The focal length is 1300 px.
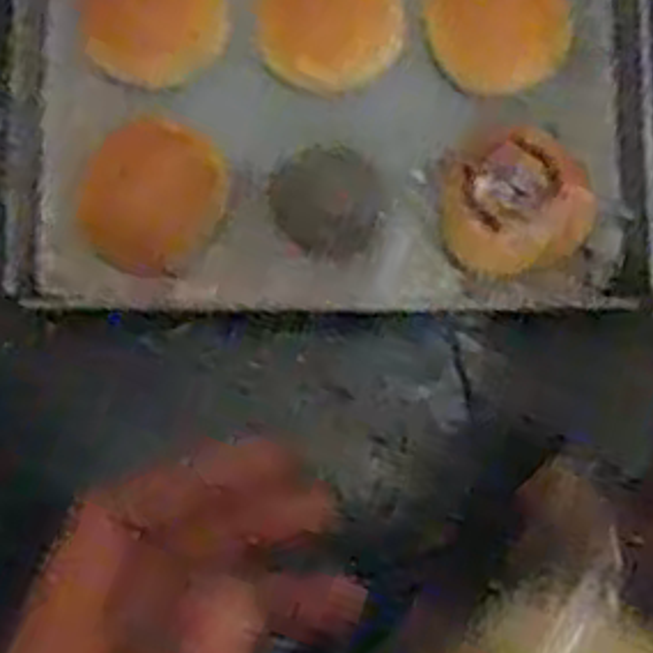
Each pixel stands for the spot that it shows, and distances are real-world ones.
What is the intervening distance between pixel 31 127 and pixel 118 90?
6.7 centimetres

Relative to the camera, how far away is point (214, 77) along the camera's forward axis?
91.5 centimetres

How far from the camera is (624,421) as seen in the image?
892 millimetres

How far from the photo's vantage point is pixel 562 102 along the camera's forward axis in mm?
910

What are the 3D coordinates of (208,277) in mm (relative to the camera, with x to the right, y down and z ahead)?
(-83, -35, 902)

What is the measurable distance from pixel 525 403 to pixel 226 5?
35.2 cm

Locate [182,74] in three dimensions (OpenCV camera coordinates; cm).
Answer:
(-10.2, -17.9, 91.2)

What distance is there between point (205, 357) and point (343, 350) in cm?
9.6

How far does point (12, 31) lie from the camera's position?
0.880 meters

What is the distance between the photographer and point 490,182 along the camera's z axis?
0.871 meters

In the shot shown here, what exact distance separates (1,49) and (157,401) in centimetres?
26.5

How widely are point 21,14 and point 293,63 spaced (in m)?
0.193

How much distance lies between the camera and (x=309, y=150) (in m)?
0.918

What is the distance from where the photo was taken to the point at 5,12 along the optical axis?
2.888ft

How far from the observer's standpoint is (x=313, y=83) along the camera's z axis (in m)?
0.920

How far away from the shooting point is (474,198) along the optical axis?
0.874 m

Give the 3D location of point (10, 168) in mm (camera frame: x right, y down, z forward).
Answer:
(-217, -108, 880)

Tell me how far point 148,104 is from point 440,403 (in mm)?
293
